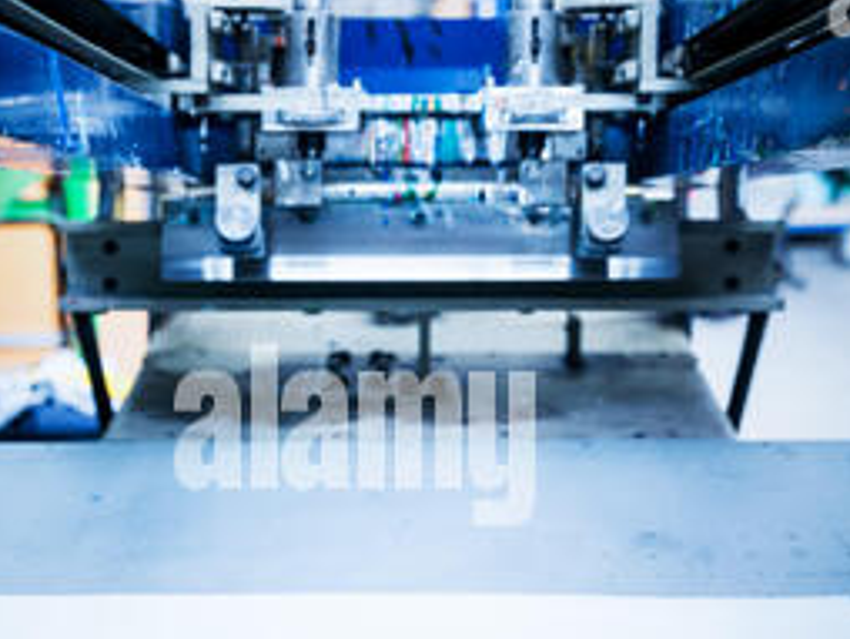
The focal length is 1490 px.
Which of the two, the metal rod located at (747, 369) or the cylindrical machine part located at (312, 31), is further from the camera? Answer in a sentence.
Seen from the camera, of the metal rod located at (747, 369) and the cylindrical machine part located at (312, 31) the further one is the metal rod.
